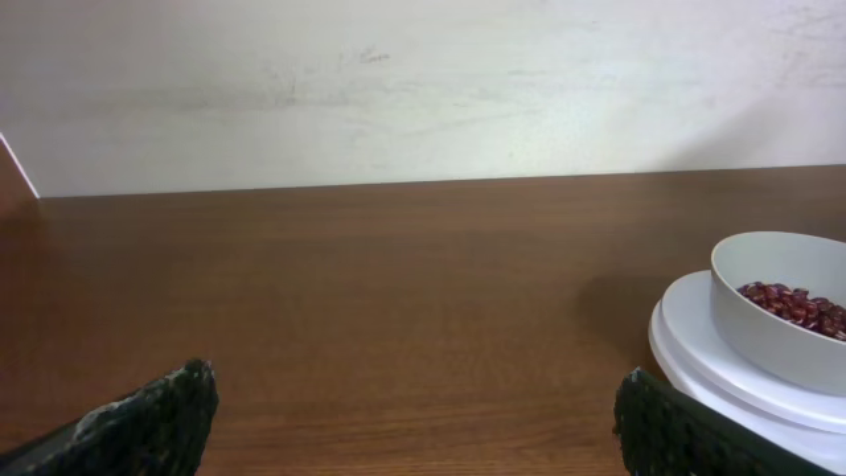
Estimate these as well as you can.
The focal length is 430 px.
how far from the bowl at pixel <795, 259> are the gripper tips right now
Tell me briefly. Approximately 33.9 centimeters.
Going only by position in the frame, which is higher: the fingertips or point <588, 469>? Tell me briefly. In the frame, the fingertips appear higher than point <588, 469>.
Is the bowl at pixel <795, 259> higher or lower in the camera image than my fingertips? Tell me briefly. The bowl at pixel <795, 259> is higher in the camera image.
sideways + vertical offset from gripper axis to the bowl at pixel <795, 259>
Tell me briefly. Shift 26.6 centimeters right and 7.5 centimeters down.
